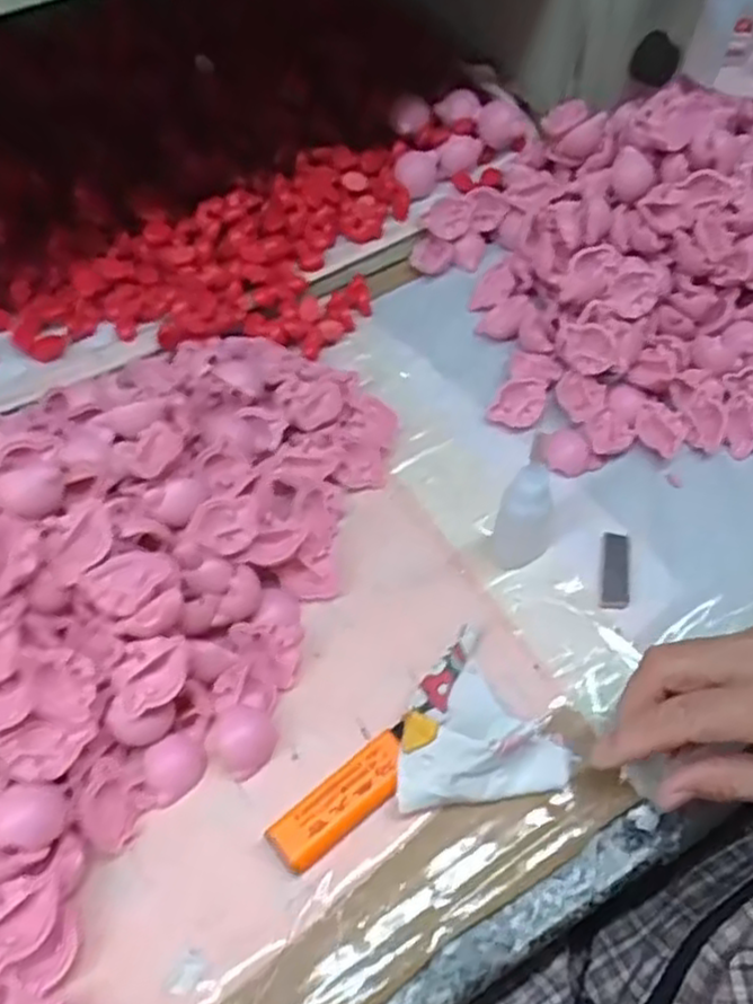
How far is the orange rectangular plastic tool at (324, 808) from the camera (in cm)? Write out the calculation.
Edge pixels: (274, 851), (399, 745)
True size across the line of sight ≈ 7.4 cm
Size in the image = √((399 − 274)² + (851 − 745)²) = 164 px
Focal length ≈ 820 px
Depth = focal length × true size ÷ size in the image = 820 × 7.4 ÷ 164 = 37.0 cm
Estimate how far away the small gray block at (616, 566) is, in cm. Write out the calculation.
Edge pixels: (615, 533), (614, 609)
True size across the line of sight ≈ 4.0 cm
Size in the image = √((615 − 614)² + (609 − 533)²) = 76 px
Depth = focal length × true size ÷ size in the image = 820 × 4.0 ÷ 76 = 43.2 cm
